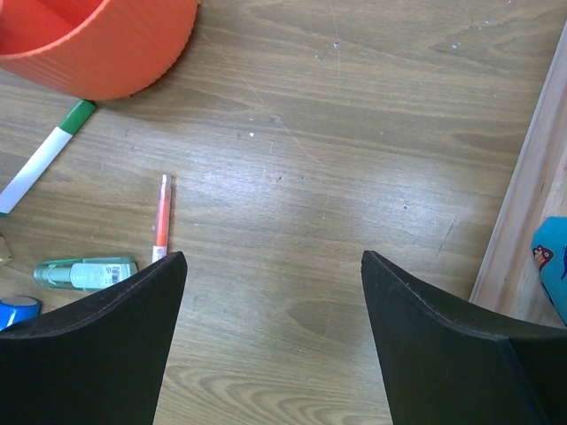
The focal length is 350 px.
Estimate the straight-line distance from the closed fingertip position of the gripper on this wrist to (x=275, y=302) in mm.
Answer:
113

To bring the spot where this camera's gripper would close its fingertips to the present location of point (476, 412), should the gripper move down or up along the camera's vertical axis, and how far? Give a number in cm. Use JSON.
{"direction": "down", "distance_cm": 1.7}

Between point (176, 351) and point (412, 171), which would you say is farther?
point (176, 351)

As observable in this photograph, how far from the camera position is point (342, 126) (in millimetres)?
247

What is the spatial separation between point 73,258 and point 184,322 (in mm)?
106

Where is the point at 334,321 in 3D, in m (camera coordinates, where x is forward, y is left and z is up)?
(0.246, -0.034, -0.076)

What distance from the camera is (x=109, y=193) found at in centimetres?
27.4

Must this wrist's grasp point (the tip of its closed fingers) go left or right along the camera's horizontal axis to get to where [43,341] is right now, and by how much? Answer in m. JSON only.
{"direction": "left", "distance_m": 0.038}

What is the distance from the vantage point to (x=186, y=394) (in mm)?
263

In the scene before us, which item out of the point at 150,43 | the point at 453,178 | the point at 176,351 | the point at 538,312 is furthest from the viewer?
the point at 176,351

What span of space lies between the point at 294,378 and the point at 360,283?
0.276ft

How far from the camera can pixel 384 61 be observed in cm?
24.3

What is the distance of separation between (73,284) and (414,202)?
25.9 centimetres

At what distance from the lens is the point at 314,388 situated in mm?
248

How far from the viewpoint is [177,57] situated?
10.49 inches

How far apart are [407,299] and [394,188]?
0.524 feet

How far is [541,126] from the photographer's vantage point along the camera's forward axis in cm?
21.1

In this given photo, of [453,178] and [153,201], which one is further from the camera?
[153,201]

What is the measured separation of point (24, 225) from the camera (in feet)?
0.94

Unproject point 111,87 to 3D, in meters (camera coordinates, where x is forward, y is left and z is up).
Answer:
(0.227, 0.115, 0.084)

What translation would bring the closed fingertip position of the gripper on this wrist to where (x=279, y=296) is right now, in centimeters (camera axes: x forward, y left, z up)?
(10.4, -0.1, -4.0)

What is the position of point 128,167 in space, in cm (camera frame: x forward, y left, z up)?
(27.2, 12.4, 3.7)

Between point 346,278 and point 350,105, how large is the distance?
0.401ft

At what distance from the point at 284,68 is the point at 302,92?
0.02 m

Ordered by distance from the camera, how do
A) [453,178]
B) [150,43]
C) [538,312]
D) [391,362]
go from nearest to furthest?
[391,362], [538,312], [150,43], [453,178]

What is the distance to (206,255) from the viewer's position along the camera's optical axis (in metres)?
0.26

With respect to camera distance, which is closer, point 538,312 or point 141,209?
point 538,312
